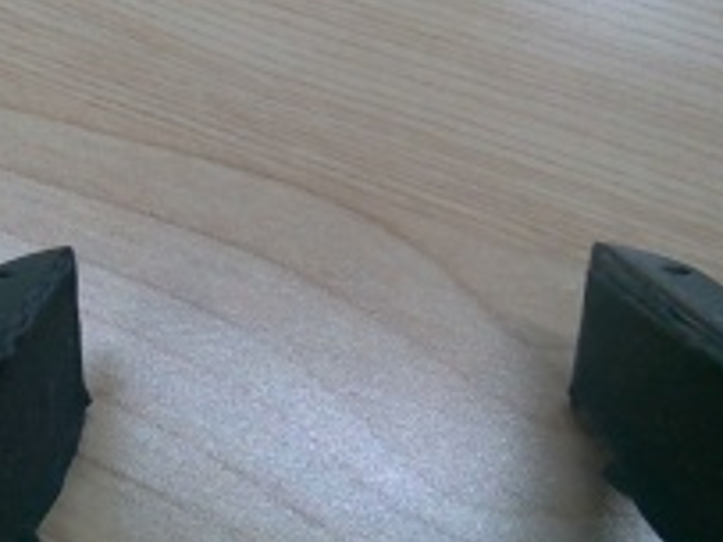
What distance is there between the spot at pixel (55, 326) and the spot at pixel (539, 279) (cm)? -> Approximately 7.1 centimetres.
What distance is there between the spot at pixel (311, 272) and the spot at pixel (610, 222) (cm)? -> Approximately 4.7 centimetres.
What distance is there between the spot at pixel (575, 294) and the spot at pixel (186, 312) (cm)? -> Approximately 5.7 centimetres.
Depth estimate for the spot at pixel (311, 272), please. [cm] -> The camera is 11.5 centimetres from the spot at pixel (311, 272).
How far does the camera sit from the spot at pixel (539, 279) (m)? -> It's roughly 0.118 metres from the lens.
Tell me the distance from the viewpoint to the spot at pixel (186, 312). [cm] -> Maybe 11.0 centimetres.
